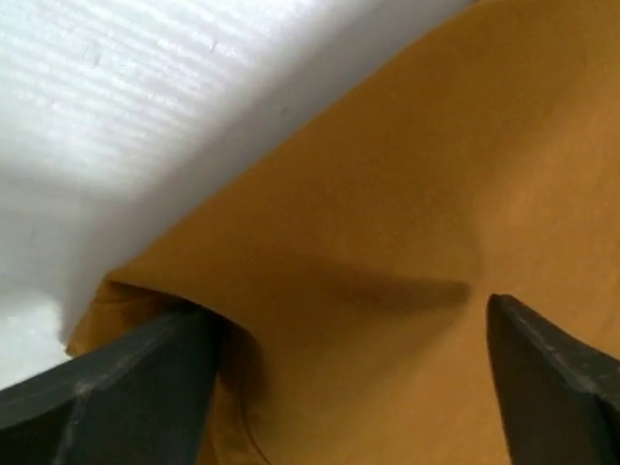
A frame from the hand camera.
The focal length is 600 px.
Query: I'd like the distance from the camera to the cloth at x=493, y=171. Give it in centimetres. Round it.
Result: Roughly 13 cm from the viewpoint.
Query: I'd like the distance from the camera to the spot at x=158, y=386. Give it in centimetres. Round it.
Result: Roughly 11 cm from the viewpoint.
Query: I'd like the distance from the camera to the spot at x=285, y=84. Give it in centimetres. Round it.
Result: Roughly 15 cm from the viewpoint.
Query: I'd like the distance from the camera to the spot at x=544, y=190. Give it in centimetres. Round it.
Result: Roughly 14 cm from the viewpoint.
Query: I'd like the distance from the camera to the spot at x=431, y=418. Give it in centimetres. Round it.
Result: Roughly 16 cm from the viewpoint.
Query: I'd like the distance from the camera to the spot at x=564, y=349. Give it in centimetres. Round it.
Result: Roughly 10 cm from the viewpoint.
